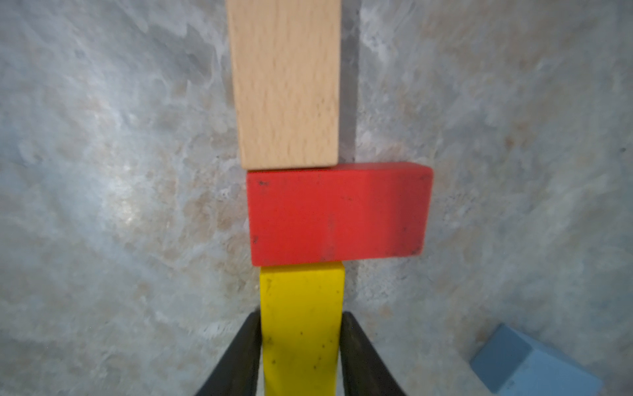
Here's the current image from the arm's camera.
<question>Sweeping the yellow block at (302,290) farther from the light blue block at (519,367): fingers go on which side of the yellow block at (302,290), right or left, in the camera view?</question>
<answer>right</answer>
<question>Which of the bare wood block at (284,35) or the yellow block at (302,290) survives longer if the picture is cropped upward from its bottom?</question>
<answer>the bare wood block</answer>
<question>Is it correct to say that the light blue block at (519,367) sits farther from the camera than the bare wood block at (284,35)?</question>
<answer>yes</answer>
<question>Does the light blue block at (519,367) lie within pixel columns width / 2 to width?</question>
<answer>yes</answer>
